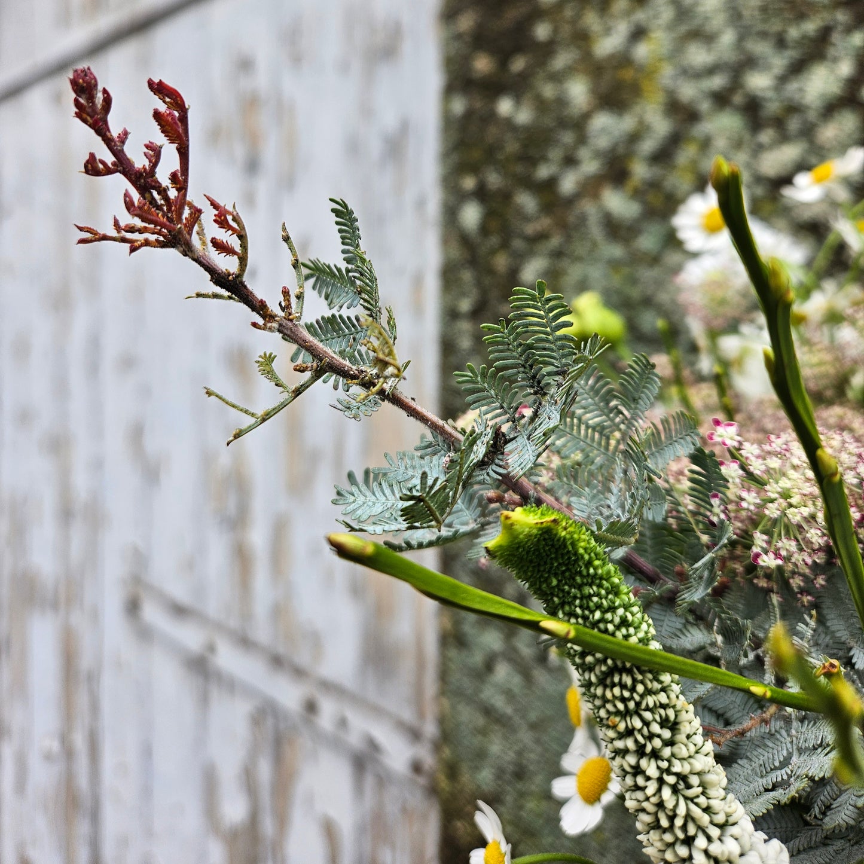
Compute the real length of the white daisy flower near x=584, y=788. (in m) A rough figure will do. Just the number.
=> 0.02
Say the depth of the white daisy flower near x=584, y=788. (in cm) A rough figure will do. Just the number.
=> 26
